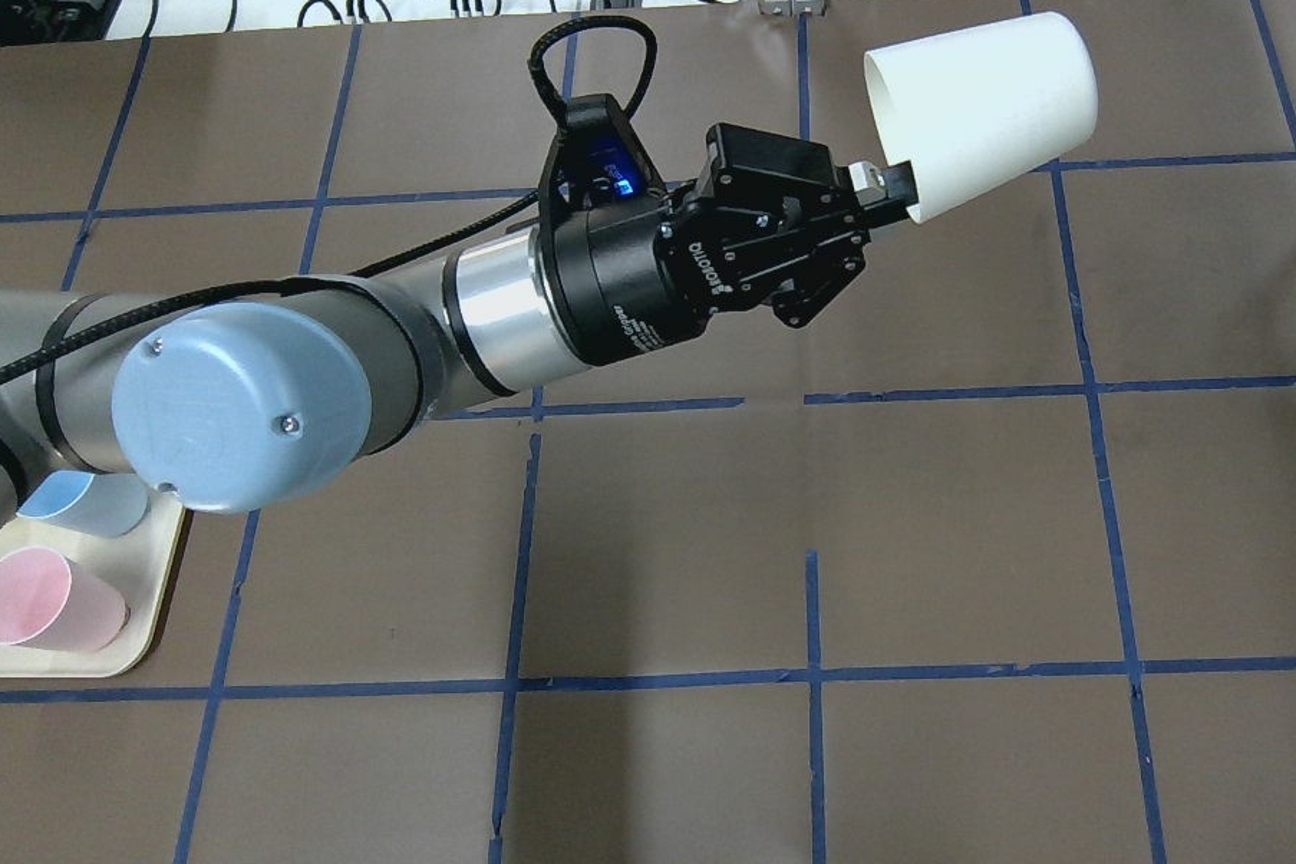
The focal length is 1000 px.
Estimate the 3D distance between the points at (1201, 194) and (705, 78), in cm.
50.6
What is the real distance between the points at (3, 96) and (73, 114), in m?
0.087
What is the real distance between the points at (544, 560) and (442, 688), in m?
0.126
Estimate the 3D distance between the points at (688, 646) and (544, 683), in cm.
11.7
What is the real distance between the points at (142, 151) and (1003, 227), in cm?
88.6
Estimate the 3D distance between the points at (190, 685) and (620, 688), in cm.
35.0
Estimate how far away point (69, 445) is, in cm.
39.4
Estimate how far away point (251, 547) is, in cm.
85.9
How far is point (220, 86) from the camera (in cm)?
108.2
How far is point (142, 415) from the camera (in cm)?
36.0
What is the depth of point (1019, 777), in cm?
74.6
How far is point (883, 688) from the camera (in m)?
0.778
